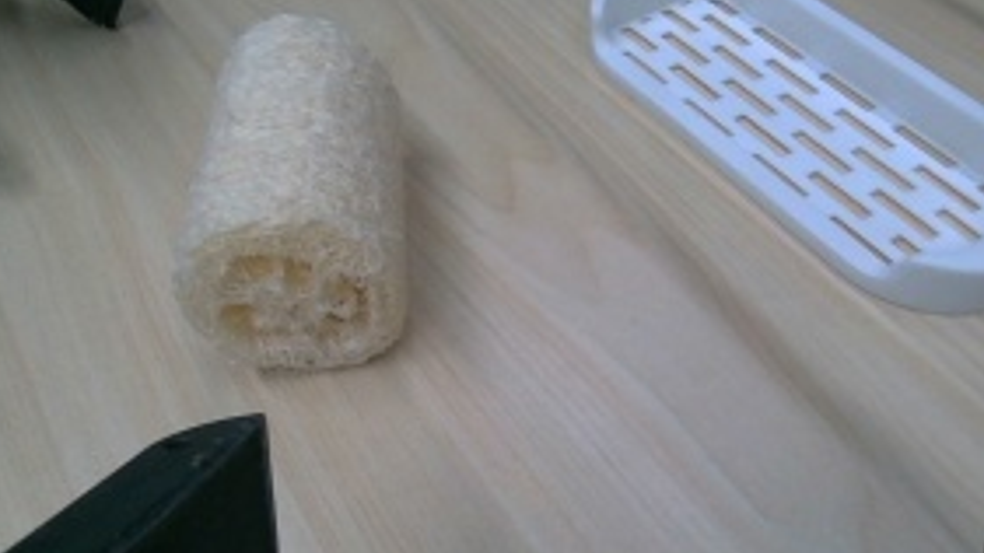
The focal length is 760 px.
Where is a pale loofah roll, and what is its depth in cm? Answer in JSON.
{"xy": [292, 264], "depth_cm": 16.3}
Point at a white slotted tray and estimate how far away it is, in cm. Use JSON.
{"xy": [880, 162], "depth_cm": 22.4}
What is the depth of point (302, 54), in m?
0.18
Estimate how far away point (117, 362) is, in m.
0.19
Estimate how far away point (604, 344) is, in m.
0.19
